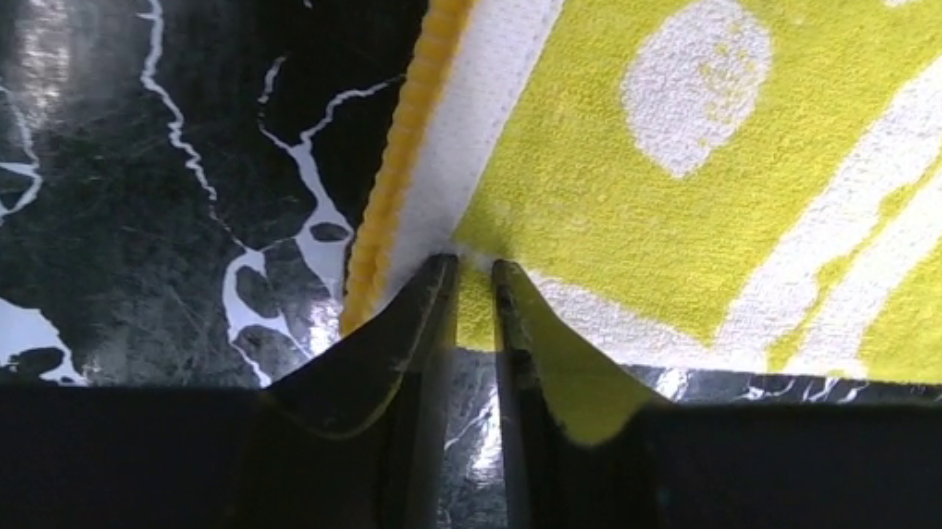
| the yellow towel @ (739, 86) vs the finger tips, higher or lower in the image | Higher. |
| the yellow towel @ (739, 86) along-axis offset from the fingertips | 2.1 cm. |
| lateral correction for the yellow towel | 5.2 cm right. |
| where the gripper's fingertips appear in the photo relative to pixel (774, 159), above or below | Below. |
